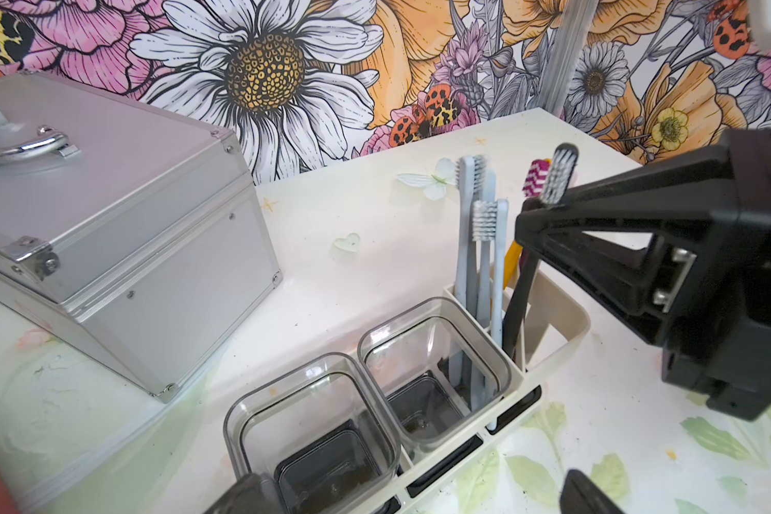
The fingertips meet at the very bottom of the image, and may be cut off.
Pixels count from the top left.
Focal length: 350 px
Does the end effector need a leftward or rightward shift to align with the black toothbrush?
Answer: right
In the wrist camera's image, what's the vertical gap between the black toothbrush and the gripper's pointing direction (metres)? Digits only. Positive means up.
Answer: 0.072
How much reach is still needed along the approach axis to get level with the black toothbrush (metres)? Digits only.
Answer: 0.097
